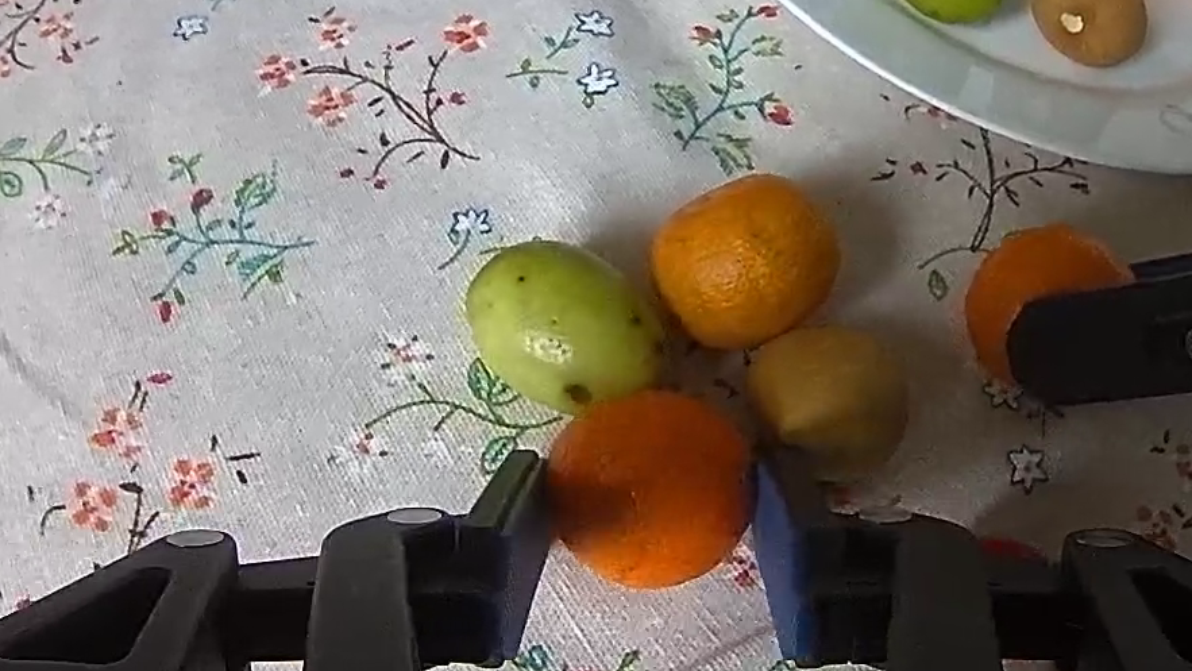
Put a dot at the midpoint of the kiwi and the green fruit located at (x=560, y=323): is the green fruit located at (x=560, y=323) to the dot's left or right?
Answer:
left
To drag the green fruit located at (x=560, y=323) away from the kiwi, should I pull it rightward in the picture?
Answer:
no
